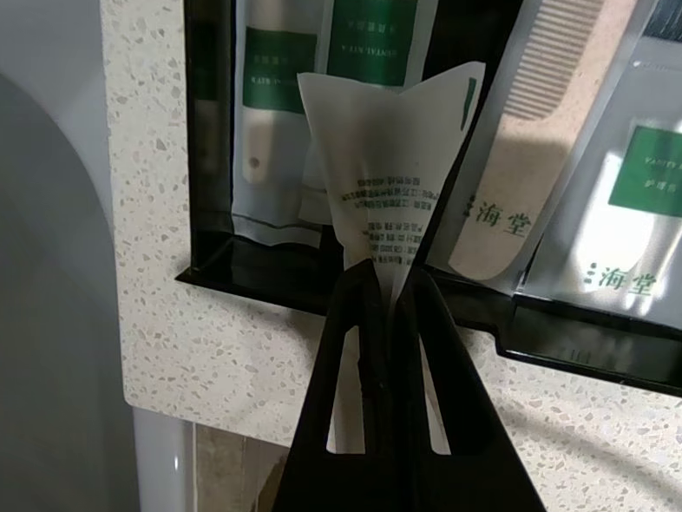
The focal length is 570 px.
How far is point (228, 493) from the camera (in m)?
0.73
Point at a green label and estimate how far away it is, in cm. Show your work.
Pixel: (673, 159)
Edges: (659, 214), (676, 132)
Apparent span = √((676 − 659)² + (214 − 132)²) = 84 px
True span ≈ 2.8 cm
Distance = focal length × true span ÷ apparent span = 570 × 2.8 ÷ 84 = 19.0 cm
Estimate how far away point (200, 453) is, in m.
0.70
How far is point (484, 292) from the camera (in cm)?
23.3
